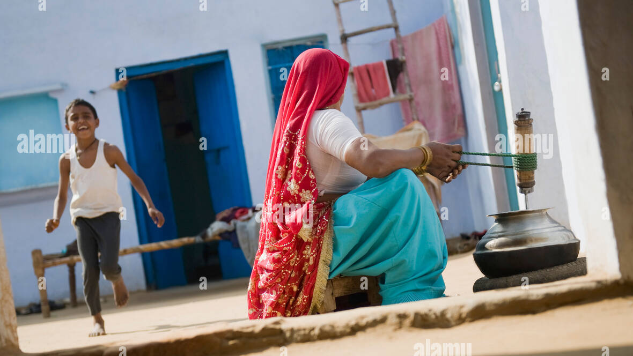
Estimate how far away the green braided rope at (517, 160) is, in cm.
310.7
